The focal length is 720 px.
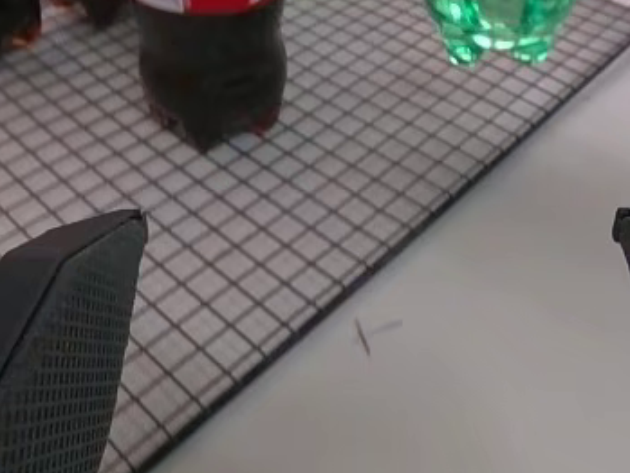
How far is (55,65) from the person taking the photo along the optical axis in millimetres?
334

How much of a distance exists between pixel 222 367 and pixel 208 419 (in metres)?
0.02

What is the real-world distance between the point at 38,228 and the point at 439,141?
16.4 centimetres

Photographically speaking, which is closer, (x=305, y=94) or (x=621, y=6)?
(x=305, y=94)

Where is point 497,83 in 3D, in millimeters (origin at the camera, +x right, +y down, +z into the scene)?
(87, -73, 334)

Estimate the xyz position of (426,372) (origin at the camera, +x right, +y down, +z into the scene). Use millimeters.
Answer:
(35, 42, 227)

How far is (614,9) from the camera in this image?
1.265 feet

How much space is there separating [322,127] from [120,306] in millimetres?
223

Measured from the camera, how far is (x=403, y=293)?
0.813 feet

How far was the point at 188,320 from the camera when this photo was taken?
23.8 centimetres

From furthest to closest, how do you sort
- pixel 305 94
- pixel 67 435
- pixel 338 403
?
pixel 305 94 > pixel 338 403 > pixel 67 435

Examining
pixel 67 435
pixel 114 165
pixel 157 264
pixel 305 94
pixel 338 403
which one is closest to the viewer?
pixel 67 435

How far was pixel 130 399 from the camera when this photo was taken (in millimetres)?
218

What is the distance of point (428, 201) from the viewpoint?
0.28 metres

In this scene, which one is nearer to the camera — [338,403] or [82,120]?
[338,403]

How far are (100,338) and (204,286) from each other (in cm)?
16.1

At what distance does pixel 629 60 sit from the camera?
1.155ft

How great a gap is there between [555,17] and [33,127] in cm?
22.2

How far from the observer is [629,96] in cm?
33.0

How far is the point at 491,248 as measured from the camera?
0.859 ft

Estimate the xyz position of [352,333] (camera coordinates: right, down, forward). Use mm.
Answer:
(12, 31, 236)

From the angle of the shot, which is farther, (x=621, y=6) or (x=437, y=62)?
(x=621, y=6)

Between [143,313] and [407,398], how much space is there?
0.293ft
